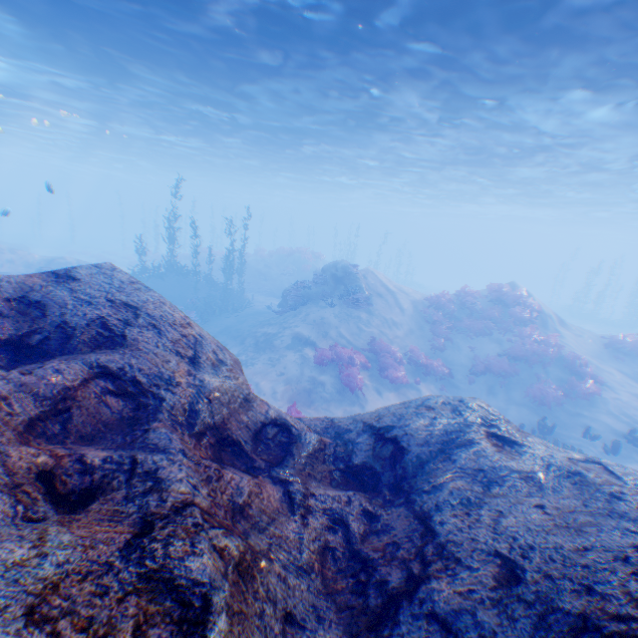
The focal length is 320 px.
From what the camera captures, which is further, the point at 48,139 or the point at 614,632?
the point at 48,139

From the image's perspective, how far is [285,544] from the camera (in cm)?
355

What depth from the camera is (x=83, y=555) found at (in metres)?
2.08

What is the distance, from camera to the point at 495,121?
1595 cm

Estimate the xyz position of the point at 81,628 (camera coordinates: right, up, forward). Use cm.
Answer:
(-132, -172, 177)

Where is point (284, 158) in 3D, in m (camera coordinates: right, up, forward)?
(-3.23, 15.12, 29.97)

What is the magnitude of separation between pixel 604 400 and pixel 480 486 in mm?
14037

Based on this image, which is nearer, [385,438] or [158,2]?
[385,438]

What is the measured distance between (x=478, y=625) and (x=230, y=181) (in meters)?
57.9

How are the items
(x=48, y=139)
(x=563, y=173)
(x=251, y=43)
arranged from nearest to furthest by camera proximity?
(x=251, y=43) < (x=563, y=173) < (x=48, y=139)

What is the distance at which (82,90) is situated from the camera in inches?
734

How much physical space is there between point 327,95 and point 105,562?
18193mm

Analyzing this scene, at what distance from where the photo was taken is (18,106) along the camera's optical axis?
2353cm

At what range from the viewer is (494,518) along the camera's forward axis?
13.0 ft

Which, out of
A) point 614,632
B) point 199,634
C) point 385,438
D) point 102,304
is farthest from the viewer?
point 385,438

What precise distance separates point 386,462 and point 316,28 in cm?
1298

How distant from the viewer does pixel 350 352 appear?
15016mm

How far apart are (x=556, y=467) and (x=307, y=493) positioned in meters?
4.16

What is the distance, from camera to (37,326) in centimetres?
422

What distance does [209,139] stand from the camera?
26328 mm

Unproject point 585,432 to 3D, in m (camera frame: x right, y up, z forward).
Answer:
(10.63, -4.51, 12.72)

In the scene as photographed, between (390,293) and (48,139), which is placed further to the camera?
(48,139)

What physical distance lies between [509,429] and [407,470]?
2.36 m
